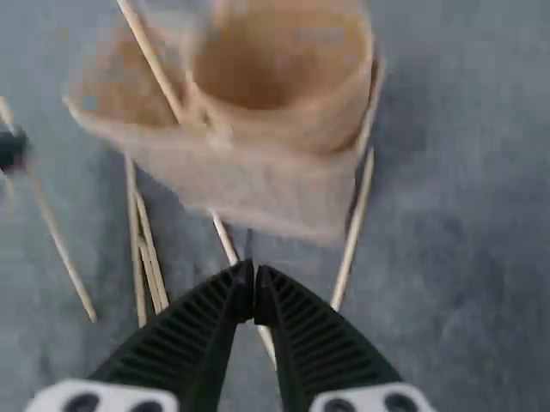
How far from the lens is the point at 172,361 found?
0.085 metres

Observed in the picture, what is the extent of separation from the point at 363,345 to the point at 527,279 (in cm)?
25.3

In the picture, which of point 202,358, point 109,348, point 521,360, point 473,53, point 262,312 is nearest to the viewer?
point 202,358

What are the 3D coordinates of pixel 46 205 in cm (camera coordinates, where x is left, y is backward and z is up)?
(22.1, -36.3, 0.1)

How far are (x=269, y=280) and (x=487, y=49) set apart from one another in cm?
35.3

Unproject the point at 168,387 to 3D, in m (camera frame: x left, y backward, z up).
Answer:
(0.023, -0.078, -0.036)

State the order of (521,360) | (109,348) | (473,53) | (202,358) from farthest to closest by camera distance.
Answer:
(473,53), (109,348), (521,360), (202,358)

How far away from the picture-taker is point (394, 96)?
0.355m

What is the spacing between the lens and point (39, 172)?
1.239ft

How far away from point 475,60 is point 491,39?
29mm

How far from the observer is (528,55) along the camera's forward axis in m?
0.352

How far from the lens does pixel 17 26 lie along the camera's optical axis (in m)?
0.467

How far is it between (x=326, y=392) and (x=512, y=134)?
324mm

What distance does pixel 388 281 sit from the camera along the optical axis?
29.9 centimetres

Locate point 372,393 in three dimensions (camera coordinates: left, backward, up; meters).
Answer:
(-0.017, -0.074, -0.036)

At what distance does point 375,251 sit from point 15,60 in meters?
0.451

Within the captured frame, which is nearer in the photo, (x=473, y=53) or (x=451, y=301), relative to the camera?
(x=451, y=301)

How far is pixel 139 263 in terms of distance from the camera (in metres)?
0.329

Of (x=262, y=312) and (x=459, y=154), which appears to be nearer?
(x=262, y=312)

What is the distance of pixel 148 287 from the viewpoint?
1.052 feet

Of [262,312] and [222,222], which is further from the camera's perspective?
[222,222]

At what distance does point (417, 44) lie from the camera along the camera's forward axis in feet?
1.223

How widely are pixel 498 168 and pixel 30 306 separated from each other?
1.338 feet
